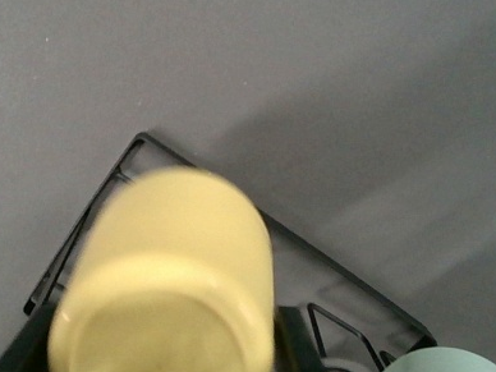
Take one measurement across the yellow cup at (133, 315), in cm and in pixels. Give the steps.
Real size ≈ 5.8 cm
Endpoints: (54, 315), (274, 315)
Size in pixels = 274 - 54 = 220 px
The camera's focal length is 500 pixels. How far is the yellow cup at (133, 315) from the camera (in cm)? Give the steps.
Depth = focal length · real size / size in pixels = 500 · 5.8 / 220 = 13.2 cm
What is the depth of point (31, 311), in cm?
30.5
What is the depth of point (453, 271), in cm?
30.7
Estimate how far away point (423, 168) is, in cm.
28.9
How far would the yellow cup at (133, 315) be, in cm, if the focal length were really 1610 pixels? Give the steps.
Depth = focal length · real size / size in pixels = 1610 · 5.8 / 220 = 42.4 cm
